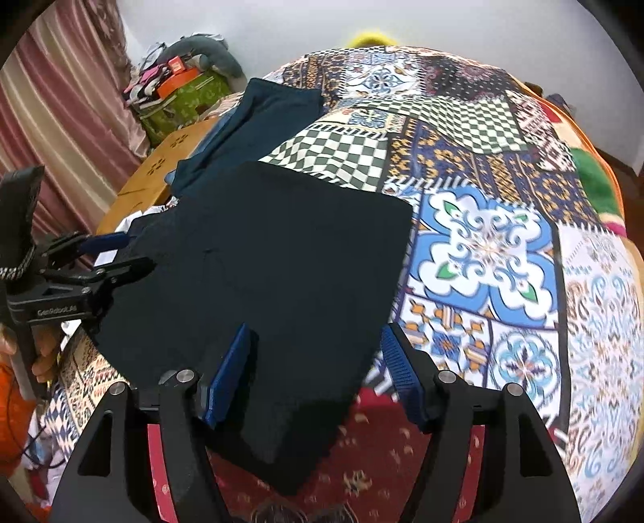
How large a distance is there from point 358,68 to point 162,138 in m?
1.546

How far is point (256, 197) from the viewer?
0.205m

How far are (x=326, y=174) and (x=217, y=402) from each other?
217mm

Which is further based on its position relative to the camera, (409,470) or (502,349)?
(502,349)

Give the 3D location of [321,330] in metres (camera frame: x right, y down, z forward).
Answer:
(0.003, 0.034, 0.128)

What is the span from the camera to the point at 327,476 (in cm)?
8.4

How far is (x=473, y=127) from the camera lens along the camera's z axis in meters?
0.292

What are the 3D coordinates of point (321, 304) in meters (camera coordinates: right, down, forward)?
(0.004, 0.021, 0.137)

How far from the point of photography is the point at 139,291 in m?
0.156

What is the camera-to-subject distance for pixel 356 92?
0.468 metres

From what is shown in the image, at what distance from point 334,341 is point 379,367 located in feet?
0.089

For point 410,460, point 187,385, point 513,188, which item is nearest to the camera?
point 187,385

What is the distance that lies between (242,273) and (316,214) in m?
0.070

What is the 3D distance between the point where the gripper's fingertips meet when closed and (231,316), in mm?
51

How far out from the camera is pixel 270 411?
102 mm

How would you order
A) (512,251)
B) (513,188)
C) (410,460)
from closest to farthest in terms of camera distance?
(410,460) < (512,251) < (513,188)

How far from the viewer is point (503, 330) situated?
0.129m

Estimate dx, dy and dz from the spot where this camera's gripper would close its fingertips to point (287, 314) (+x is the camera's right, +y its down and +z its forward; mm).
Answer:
(-16, -10, 6)

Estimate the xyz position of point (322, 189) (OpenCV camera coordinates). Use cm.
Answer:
(0.6, -6.4, 19.9)

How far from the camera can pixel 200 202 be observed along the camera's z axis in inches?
8.51

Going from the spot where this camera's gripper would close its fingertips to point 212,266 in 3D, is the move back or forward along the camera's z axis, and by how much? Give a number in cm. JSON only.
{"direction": "forward", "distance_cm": 3.4}

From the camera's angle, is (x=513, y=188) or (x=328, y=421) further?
(x=513, y=188)

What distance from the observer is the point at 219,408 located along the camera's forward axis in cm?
6.8

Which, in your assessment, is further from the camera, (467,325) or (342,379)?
(467,325)

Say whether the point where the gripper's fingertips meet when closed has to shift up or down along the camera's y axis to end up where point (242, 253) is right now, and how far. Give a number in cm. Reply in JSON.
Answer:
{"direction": "up", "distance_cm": 4.6}

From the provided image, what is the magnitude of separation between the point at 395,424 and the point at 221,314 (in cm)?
11.4

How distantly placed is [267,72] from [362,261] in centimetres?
169.6
